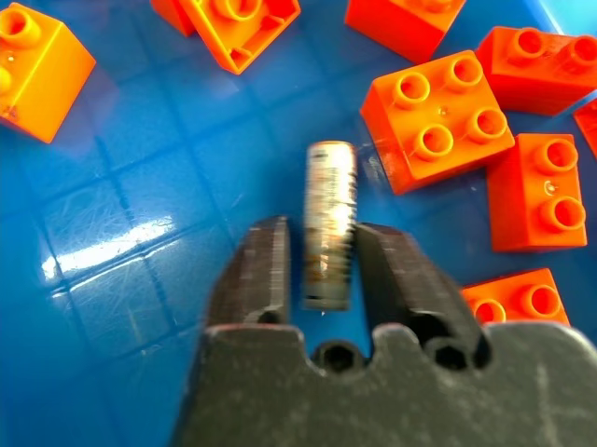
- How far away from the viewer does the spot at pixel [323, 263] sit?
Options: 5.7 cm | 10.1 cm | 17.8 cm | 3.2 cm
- 10.1 cm
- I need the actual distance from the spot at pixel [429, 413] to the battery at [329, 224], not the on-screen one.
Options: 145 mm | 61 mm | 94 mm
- 61 mm
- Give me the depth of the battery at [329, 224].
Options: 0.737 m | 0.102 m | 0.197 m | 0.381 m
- 0.102 m
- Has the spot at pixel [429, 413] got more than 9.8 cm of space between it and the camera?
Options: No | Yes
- No
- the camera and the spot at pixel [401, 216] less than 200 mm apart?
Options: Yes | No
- Yes
